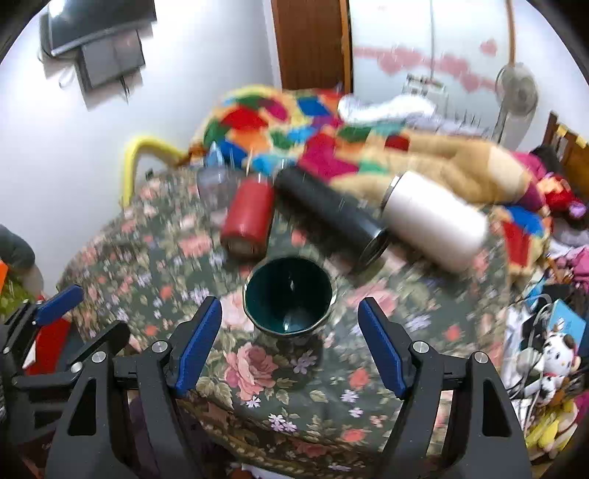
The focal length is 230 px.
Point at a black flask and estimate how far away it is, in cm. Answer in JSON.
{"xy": [331, 217], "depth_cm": 26.5}
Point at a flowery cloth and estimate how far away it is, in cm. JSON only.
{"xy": [258, 369], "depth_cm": 21.4}
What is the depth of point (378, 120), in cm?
70.2
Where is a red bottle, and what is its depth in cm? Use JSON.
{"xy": [247, 217], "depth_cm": 28.1}
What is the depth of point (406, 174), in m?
0.26
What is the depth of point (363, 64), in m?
1.43
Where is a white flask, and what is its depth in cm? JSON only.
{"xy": [434, 221], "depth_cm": 22.3}
